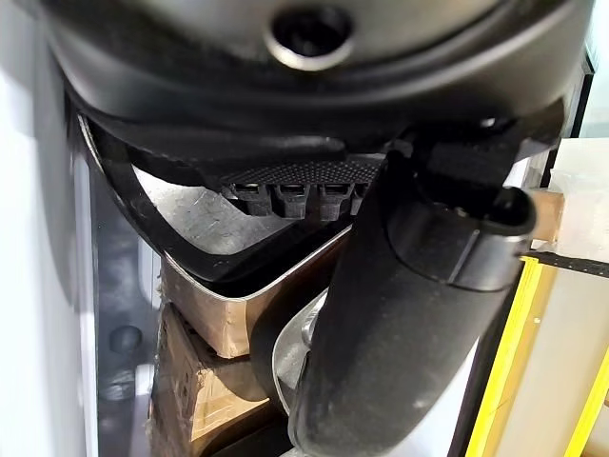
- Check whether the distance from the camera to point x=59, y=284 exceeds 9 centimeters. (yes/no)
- yes
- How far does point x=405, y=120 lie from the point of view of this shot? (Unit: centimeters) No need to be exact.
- about 5 centimeters
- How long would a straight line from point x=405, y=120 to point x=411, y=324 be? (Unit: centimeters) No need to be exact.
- about 4 centimeters
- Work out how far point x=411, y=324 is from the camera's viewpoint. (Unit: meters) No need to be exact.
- about 0.06 meters
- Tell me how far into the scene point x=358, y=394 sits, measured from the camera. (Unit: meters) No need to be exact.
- about 0.07 meters
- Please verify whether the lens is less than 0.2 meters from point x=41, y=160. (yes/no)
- yes
